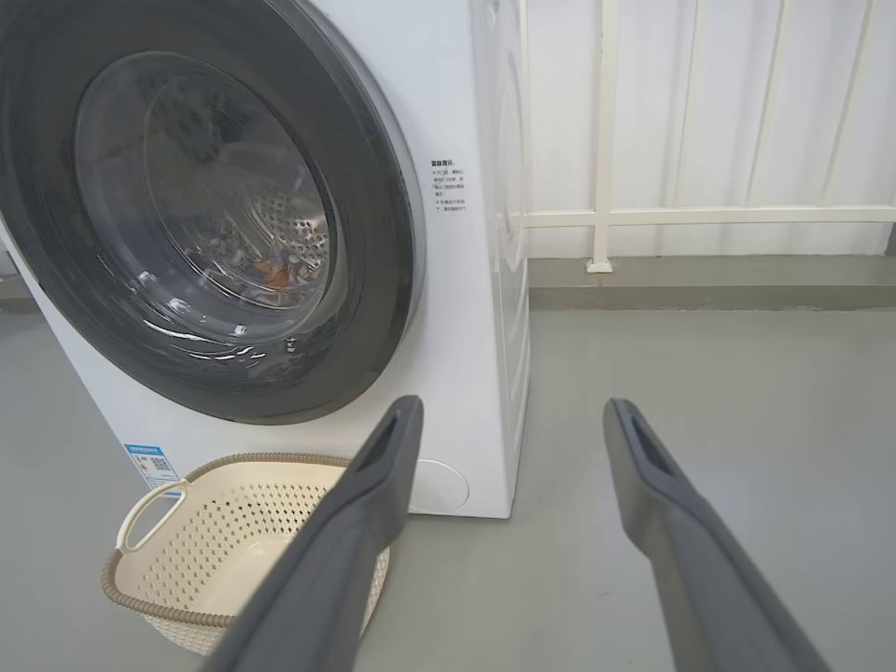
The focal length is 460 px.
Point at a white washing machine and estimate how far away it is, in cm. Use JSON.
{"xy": [463, 309], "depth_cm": 48.5}
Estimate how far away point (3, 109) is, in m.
0.412
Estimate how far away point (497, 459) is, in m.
0.581
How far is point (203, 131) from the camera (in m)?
0.467
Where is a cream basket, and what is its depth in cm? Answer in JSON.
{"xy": [183, 596], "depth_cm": 55.5}
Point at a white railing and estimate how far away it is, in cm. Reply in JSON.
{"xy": [789, 215], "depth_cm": 119.5}
